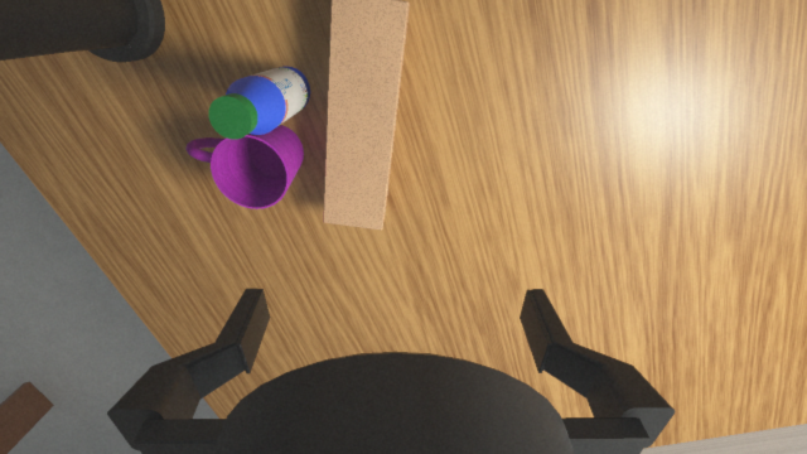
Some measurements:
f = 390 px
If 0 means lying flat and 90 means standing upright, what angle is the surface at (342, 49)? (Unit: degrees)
0 deg

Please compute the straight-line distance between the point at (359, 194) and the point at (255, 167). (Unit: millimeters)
126 millimeters

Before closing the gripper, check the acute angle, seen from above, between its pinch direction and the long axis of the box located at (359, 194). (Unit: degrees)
84 deg

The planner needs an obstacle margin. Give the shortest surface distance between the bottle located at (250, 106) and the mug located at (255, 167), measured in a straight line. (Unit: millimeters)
9 millimeters

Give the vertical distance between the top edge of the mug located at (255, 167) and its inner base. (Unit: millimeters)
68 millimeters

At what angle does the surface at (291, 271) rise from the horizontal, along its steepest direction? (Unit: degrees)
0 deg

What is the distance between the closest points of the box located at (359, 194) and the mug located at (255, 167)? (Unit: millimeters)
29 millimeters

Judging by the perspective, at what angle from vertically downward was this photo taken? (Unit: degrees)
27 deg

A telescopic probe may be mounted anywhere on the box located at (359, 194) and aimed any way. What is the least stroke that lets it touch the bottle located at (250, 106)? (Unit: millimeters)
26 millimeters

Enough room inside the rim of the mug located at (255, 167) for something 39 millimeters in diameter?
Yes

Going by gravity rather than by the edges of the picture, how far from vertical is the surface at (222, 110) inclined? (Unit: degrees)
90 deg

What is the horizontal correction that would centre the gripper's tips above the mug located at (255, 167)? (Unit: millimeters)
152 millimeters

